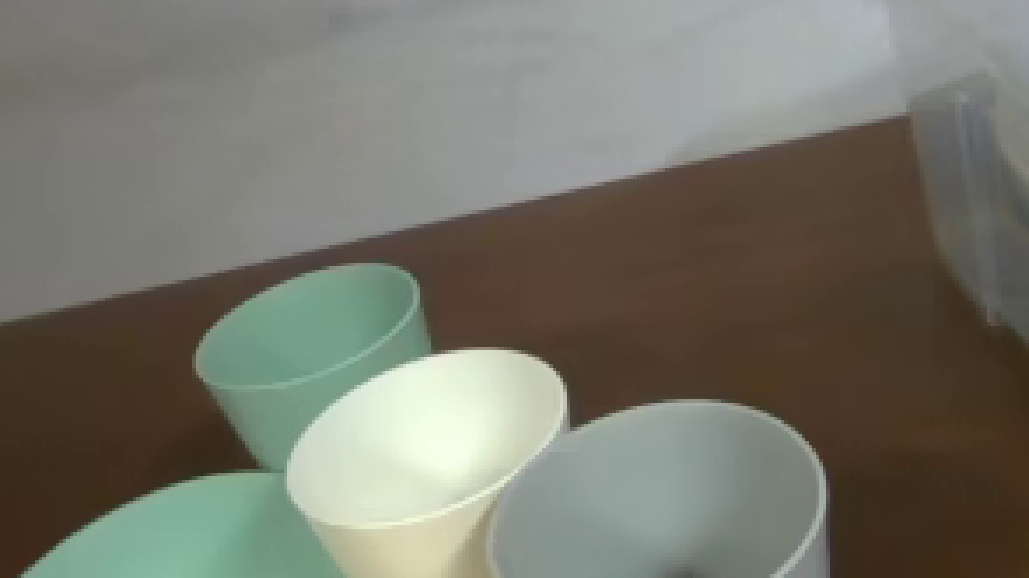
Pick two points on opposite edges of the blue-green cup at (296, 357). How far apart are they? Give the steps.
Actual span ≈ 7.7 cm
Edges: (225, 415), (403, 273)
Apparent span = √((403 − 225)² + (415 − 273)²) = 228 px
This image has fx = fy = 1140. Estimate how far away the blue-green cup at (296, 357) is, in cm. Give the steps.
Depth = focal length × actual span ÷ apparent span = 1140 × 7.7 ÷ 228 = 38.5 cm
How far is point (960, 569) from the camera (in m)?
0.322
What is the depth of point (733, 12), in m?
0.576
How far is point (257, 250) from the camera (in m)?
0.658
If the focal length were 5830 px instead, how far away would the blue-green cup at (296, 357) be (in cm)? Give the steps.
Depth = focal length × actual span ÷ apparent span = 5830 × 7.7 ÷ 228 = 196.9 cm
